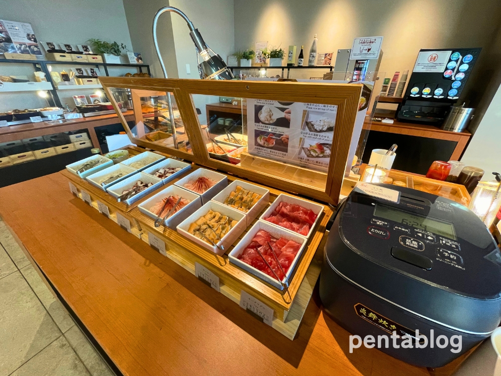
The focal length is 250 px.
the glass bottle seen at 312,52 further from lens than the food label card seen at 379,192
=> Yes.
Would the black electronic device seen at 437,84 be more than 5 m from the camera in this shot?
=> No.
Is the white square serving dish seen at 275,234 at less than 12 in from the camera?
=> No.
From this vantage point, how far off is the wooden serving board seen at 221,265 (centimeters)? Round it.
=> 60 cm.
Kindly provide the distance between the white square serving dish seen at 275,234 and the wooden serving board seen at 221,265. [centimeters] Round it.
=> 17 cm.
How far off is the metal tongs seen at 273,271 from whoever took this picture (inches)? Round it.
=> 21 in.
